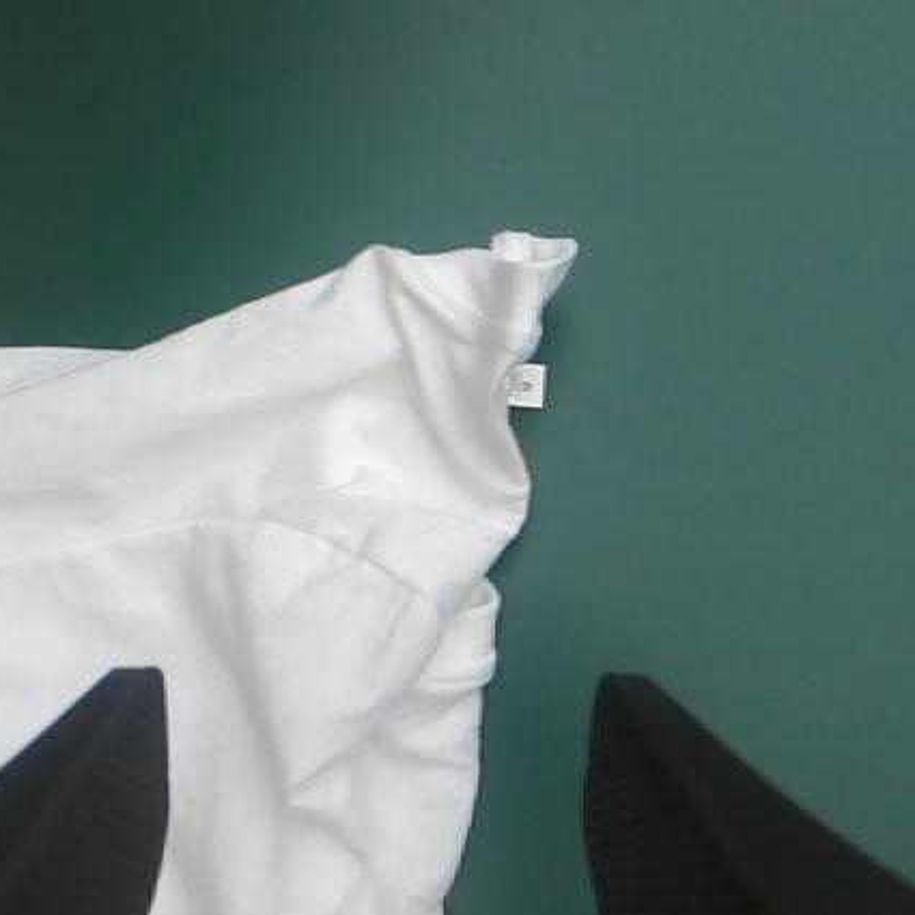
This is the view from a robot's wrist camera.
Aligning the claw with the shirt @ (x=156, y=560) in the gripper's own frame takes 8 cm left and 9 cm down.
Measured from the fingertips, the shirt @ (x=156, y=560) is 26 cm away.
